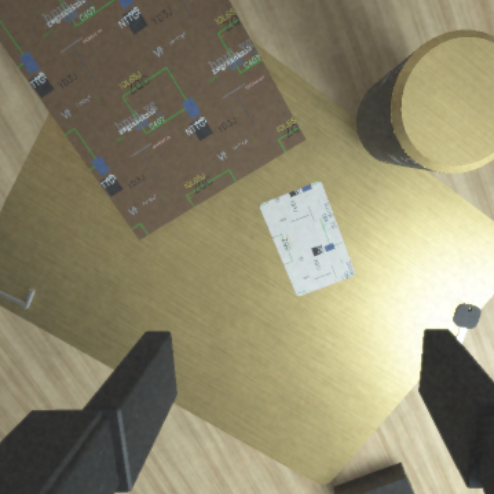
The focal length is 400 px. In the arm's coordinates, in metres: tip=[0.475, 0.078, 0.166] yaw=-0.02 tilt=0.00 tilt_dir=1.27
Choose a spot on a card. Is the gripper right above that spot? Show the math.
Card: pixel (307, 238)
Where the gripper would land: (296, 221)
Offset right in the picture ≈ 0.009 m
Offset up in the picture ≈ -0.014 m
Picture right, in the arm's axes = (cos(yaw), sin(yaw)) = (cos(-0.02), sin(-0.02)) = (1.000, -0.020)
Picture up, in the arm's axes = (-sin(yaw), cos(yaw)) = (0.020, 1.000)
Move = offset right × picture right + offset up × picture up = 0.009 × (1.000, -0.020) + (-0.014) × (0.020, 1.000) = (0.009, -0.014) m
Goal = tip + move = (0.475, 0.078) + (0.009, -0.014) = (0.484, 0.064) m
Length of the move = √(0.009² + (-0.014)²) = 0.017 m
Lined up (within 0.02 m)? 0.017 < 0.02, so yes
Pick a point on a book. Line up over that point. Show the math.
Book: pixel (131, 58)
Where the gripper would land: (296, 221)
Offset right in the picture ≈ -0.117 m
Offset up in the picture ≈ 0.122 m
Picture right, in the arm's axes = (cos(yaw), sin(yaw)) = (cos(-0.02), sin(-0.02)) = (1.000, -0.020)
Picture up, in the arm's axes = (-sin(yaw), cos(yaw)) = (0.020, 1.000)
Move = offset right × picture right + offset up × picture up = -0.117 × (1.000, -0.020) + 0.122 × (0.020, 1.000) = (-0.115, 0.124) m
Goal = tip + move = (0.475, 0.078) + (-0.115, 0.124) = (0.360, 0.202) m
Length of the move = √((-0.115)² + 0.124²) = 0.169 m
Lined up before the move (within 0.02 m)? 0.169 ≥ 0.02, so no
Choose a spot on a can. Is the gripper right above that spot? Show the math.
Can: pixel (446, 105)
Where the gripper would land: (296, 221)
Offset right in the picture ≈ 0.072 m
Offset up in the picture ≈ 0.077 m
Picture right, in the arm's axes = (cos(yaw), sin(yaw)) = (cos(-0.02), sin(-0.02)) = (1.000, -0.020)
Picture up, in the arm's axes = (-sin(yaw), cos(yaw)) = (0.020, 1.000)
Move = offset right × picture right + offset up × picture up = 0.072 × (1.000, -0.020) + 0.077 × (0.020, 1.000) = (0.074, 0.076) m
Goal = tip + move = (0.475, 0.078) + (0.074, 0.076) = (0.549, 0.154) m
Length of the move = √(0.074² + 0.076²) = 0.106 m
Lined up (within 0.02 m)? 0.106 ≥ 0.02, so no
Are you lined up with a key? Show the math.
Key: pixel (465, 318)
Where the gripper would land: (296, 221)
Offset right in the picture ≈ 0.148 m
Offset up in the picture ≈ -0.087 m
Picture right, in the arm's axes = (cos(yaw), sin(yaw)) = (cos(-0.02), sin(-0.02)) = (1.000, -0.020)
Picture up, in the arm's axes = (-sin(yaw), cos(yaw)) = (0.020, 1.000)
Move = offset right × picture right + offset up × picture up = 0.148 × (1.000, -0.020) + (-0.087) × (0.020, 1.000) = (0.146, -0.090) m
Goal = tip + move = (0.475, 0.078) + (0.146, -0.090) = (0.621, -0.012) m
Length of the move = √(0.146² + (-0.090)²) = 0.172 m
Lined up (within 0.02 m)? 0.172 ≥ 0.02, so no
